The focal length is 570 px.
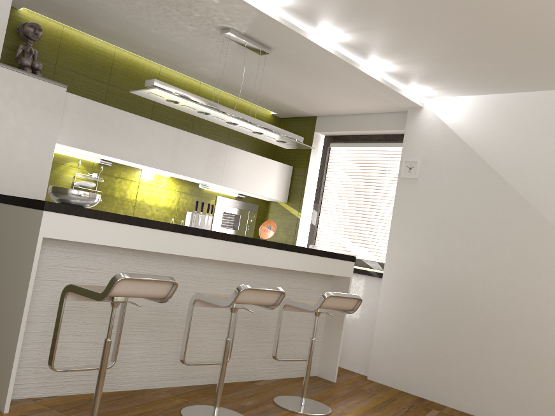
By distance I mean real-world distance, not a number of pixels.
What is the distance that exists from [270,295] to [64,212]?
1.29m

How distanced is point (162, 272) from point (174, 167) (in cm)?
178

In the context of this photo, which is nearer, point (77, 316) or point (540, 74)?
point (77, 316)

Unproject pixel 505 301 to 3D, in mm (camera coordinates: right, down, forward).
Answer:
(1873, 769, 4717)

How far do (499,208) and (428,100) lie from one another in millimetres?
1289

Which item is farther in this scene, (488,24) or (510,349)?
(510,349)

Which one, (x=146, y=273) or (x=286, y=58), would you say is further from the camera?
(x=286, y=58)

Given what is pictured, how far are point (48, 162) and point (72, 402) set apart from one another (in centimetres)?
194

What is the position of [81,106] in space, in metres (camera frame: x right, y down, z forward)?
(-1.64, -0.85, 4.67)

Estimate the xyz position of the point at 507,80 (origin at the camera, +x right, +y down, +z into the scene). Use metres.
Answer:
(1.88, -1.04, 4.68)

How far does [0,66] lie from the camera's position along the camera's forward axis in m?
4.05

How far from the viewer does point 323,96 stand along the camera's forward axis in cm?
569

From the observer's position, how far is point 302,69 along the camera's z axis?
494cm

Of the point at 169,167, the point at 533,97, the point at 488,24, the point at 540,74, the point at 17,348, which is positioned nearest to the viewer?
the point at 17,348

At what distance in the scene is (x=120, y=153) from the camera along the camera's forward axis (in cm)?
498

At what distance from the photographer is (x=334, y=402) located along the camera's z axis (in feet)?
14.3

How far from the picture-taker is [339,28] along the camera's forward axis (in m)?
4.16

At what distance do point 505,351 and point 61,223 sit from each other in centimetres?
359

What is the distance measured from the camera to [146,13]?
4.21 m

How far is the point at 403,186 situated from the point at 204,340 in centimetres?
252

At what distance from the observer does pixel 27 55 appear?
4482 mm

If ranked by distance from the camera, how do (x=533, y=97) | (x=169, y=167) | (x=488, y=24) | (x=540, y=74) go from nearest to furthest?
1. (x=488, y=24)
2. (x=540, y=74)
3. (x=533, y=97)
4. (x=169, y=167)

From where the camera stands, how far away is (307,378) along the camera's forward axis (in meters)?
4.09
